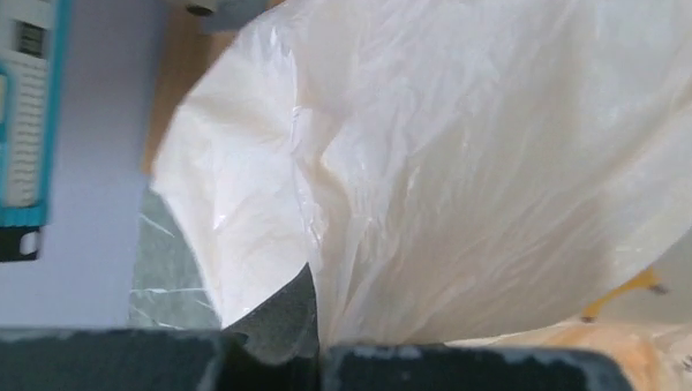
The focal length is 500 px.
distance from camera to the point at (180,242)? 58.7 centimeters.
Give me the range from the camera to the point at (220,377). 3.5 centimeters.
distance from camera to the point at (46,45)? 27.0 centimeters.
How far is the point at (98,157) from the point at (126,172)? 3.9 centimeters.
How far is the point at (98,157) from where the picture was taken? 58.6 centimeters.
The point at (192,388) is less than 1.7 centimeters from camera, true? No.
